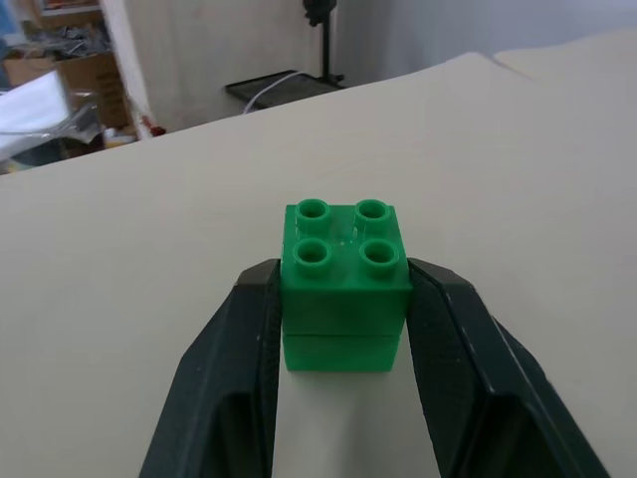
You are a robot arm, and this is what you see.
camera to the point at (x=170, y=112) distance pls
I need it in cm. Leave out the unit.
78.2
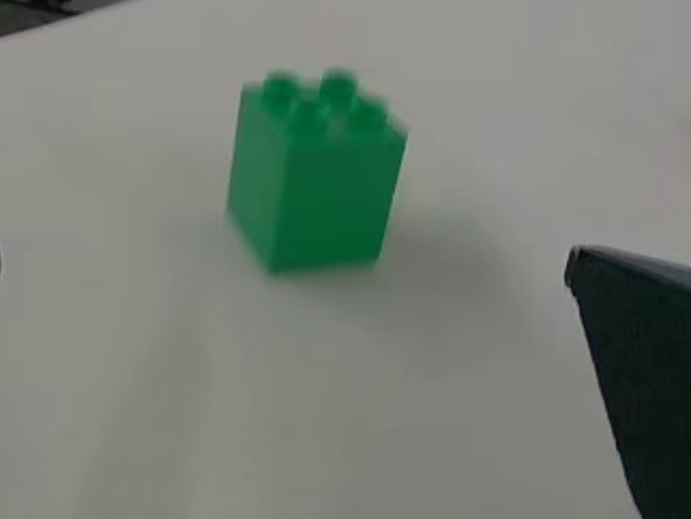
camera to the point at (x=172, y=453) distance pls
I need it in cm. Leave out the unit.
16.2
